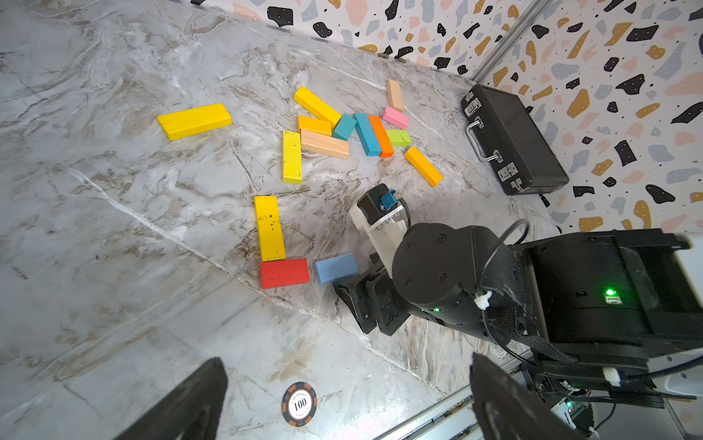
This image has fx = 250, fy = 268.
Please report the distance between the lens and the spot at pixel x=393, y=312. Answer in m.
~0.274 metres
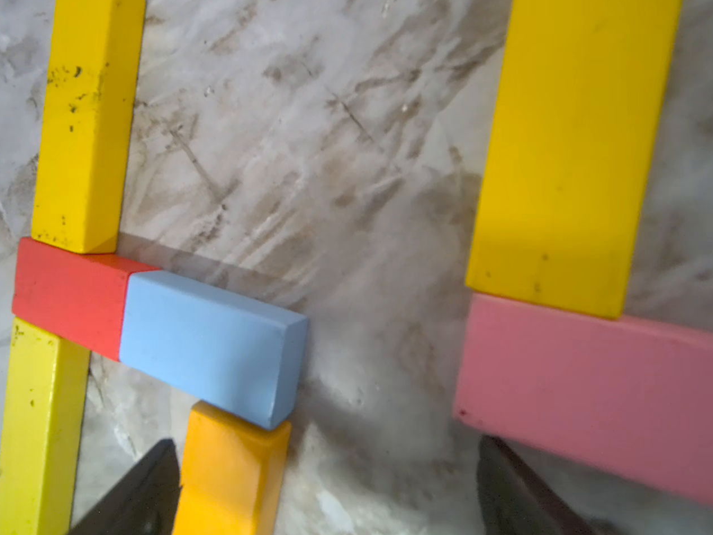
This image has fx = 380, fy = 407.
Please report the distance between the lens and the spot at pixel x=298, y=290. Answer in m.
~0.117 metres
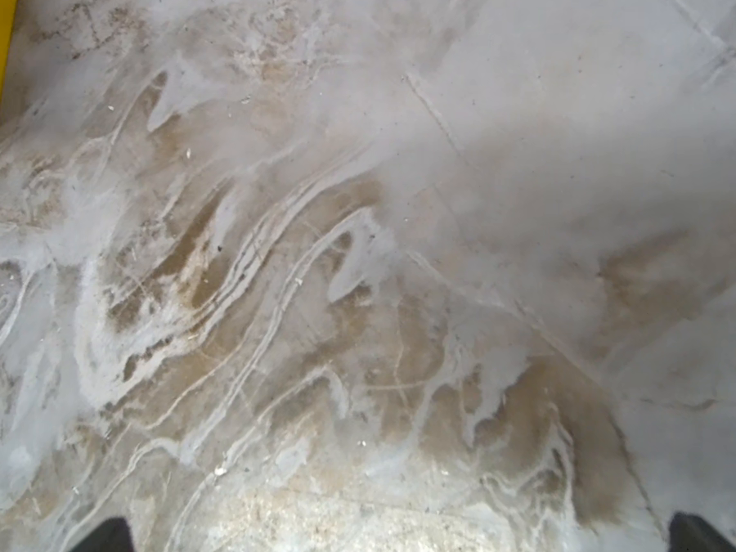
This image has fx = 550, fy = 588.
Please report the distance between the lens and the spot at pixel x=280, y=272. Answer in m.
~0.187 metres
